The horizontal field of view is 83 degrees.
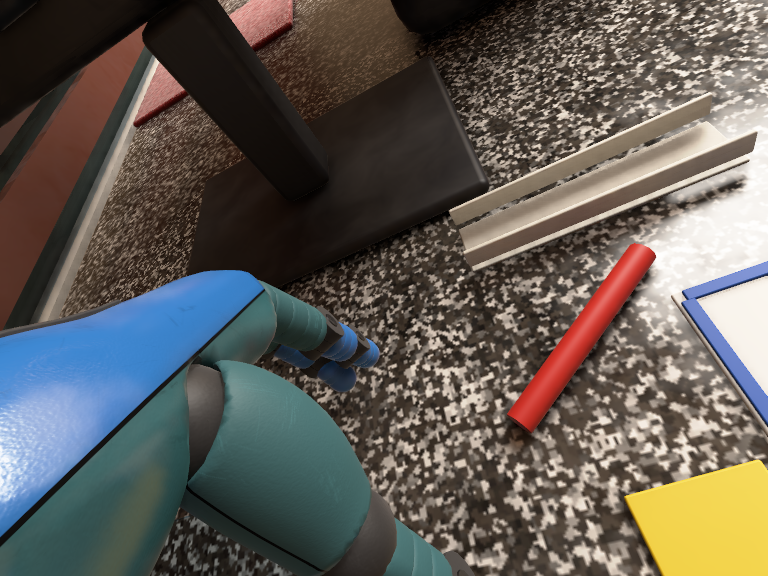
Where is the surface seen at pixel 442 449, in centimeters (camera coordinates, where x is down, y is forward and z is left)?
(10.7, 28.8, -3.9)

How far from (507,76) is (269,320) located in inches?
17.80

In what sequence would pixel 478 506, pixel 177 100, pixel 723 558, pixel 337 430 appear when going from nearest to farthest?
pixel 337 430 → pixel 723 558 → pixel 478 506 → pixel 177 100

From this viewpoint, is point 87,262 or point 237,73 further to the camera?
point 87,262

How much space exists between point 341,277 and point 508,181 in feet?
0.578

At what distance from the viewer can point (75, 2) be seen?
0.326 m

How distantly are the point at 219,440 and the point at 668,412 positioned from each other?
9.99 inches

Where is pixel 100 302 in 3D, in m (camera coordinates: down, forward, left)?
(0.020, 0.612, 0.398)

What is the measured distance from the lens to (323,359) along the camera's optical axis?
0.667 feet

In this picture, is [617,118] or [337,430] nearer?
[337,430]

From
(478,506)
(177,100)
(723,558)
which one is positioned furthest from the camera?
(177,100)

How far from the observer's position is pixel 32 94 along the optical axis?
376 millimetres

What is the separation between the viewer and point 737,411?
229mm

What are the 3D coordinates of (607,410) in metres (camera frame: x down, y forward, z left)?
(0.072, 0.256, -0.131)

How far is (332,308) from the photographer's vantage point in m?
0.402

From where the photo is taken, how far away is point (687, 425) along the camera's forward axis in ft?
0.772

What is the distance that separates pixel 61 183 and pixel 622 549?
2.964 feet

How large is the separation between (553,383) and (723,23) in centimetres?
35.7

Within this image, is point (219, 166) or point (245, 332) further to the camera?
point (219, 166)

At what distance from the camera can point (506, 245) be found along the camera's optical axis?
1.077 feet

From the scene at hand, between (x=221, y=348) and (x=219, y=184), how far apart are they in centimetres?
56.7

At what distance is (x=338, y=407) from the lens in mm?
342

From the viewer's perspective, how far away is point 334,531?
8.6 centimetres
